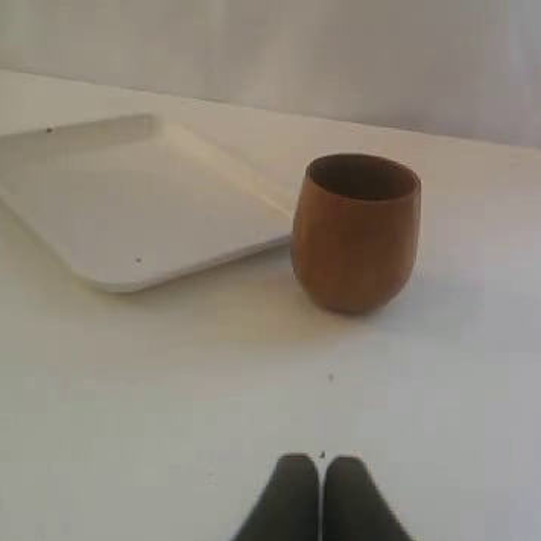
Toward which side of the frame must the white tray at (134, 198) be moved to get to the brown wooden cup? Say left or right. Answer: right
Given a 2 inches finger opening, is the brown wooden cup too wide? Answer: yes
